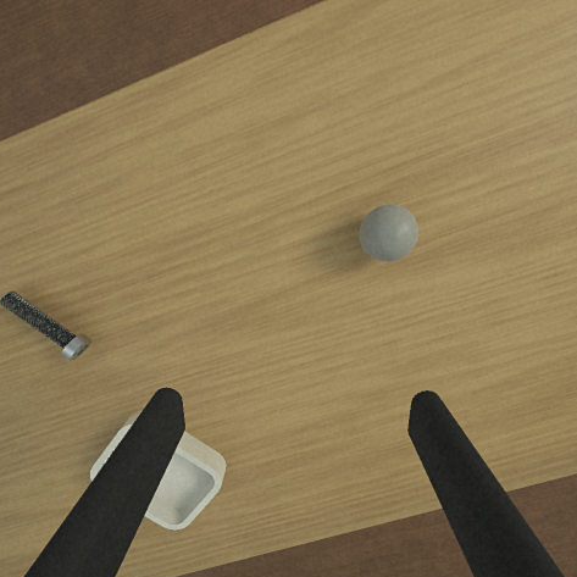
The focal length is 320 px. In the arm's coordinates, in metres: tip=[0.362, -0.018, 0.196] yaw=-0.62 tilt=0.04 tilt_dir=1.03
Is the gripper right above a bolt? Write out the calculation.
Bolt: pixel (45, 325)
Spot straight below the gripper: (297, 289)
Error right in the picture: about -0.232 m
Error up in the picture: about -0.033 m
Picture right, in the arm's axes = (cos(yaw), sin(yaw)) = (cos(-0.62), sin(-0.62)) = (0.814, -0.581)
Picture up, in the arm's axes = (-sin(yaw), cos(yaw)) = (0.581, 0.814)
Move = error right * picture right + error up * picture up = -0.232 * (0.814, -0.581) + (-0.033) * (0.581, 0.814) = (-0.208, 0.108) m
Target = tip + move = (0.362, -0.018) + (-0.208, 0.108) = (0.154, 0.090) m
Distance to move = sqrt((-0.208)^2 + 0.108^2) = 0.234 m
Lined up (within 0.02 m)? 0.234 >= 0.02, so no
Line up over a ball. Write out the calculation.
Ball: pixel (388, 233)
Spot straight below the gripper: (297, 289)
Error right in the picture: about 0.068 m
Error up in the picture: about 0.056 m
Picture right, in the arm's axes = (cos(yaw), sin(yaw)) = (cos(-0.62), sin(-0.62)) = (0.814, -0.581)
Picture up, in the arm's axes = (-sin(yaw), cos(yaw)) = (0.581, 0.814)
Move = error right * picture right + error up * picture up = 0.068 * (0.814, -0.581) + 0.056 * (0.581, 0.814) = (0.088, 0.006) m
Target = tip + move = (0.362, -0.018) + (0.088, 0.006) = (0.450, -0.012) m
Distance to move = sqrt(0.088^2 + 0.006^2) = 0.088 m
Lined up already (within 0.02 m)? 0.088 >= 0.02, so no
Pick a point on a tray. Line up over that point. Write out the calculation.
Tray: pixel (179, 480)
Spot straight below the gripper: (297, 289)
Error right in the picture: about -0.128 m
Error up in the picture: about -0.219 m
Picture right, in the arm's axes = (cos(yaw), sin(yaw)) = (cos(-0.62), sin(-0.62)) = (0.814, -0.581)
Picture up, in the arm's axes = (-sin(yaw), cos(yaw)) = (0.581, 0.814)
Move = error right * picture right + error up * picture up = -0.128 * (0.814, -0.581) + (-0.219) * (0.581, 0.814) = (-0.231, -0.104) m
Target = tip + move = (0.362, -0.018) + (-0.231, -0.104) = (0.131, -0.122) m
Distance to move = sqrt((-0.231)^2 + (-0.104)^2) = 0.253 m
Lined up already (within 0.02 m)? 0.253 >= 0.02, so no
